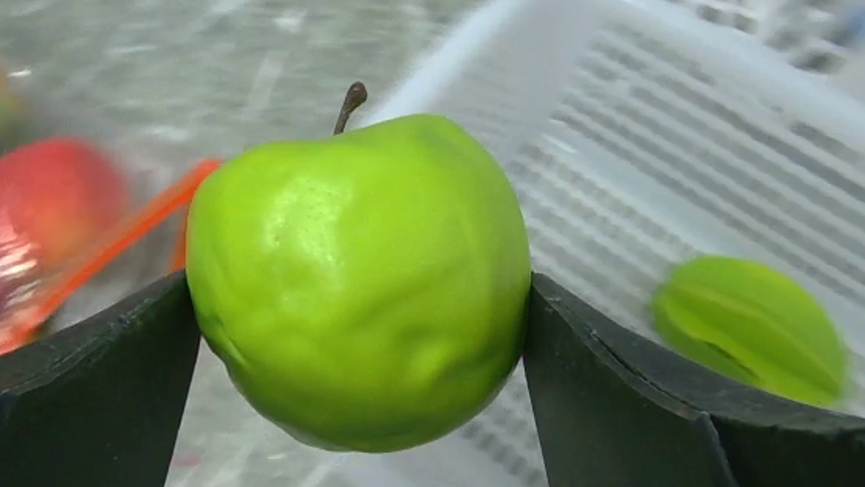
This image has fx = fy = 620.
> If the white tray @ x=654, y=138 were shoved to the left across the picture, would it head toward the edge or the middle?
The middle
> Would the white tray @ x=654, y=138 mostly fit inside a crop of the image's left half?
No
